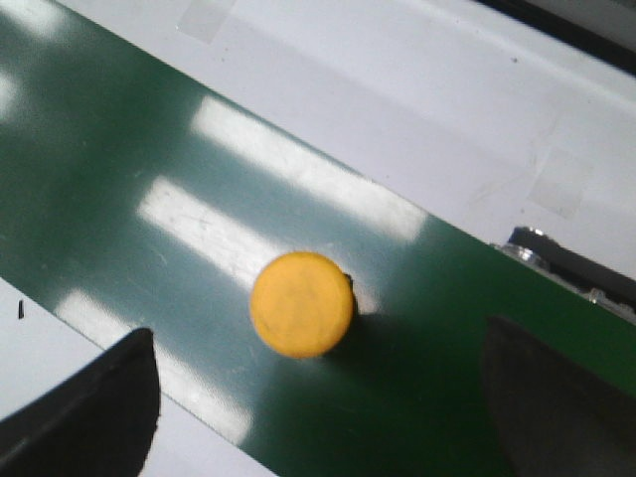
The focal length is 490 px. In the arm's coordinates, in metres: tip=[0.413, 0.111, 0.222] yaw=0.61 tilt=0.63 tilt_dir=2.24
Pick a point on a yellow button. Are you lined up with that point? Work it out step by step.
Yellow button: pixel (301, 305)
Going straight down, the gripper lands at: (339, 362)
Error right in the image ~ -0.010 m
Error up in the image ~ 0.018 m
Image right, in the arm's axes = (cos(yaw), sin(yaw)) = (cos(0.61), sin(0.61)) = (0.820, 0.573)
Image up, in the arm's axes = (-sin(yaw), cos(yaw)) = (-0.573, 0.820)
Move = error right * image right + error up * image up = -0.010 * (0.820, 0.573) + 0.018 * (-0.573, 0.820) = (-0.019, 0.009) m
Target = tip + move = (0.413, 0.111) + (-0.019, 0.009) = (0.394, 0.120) m
Length of the move = sqrt((-0.019)**2 + 0.009**2) = 0.021 m
Lined up (within 0.02 m)? 0.021 >= 0.02, so no
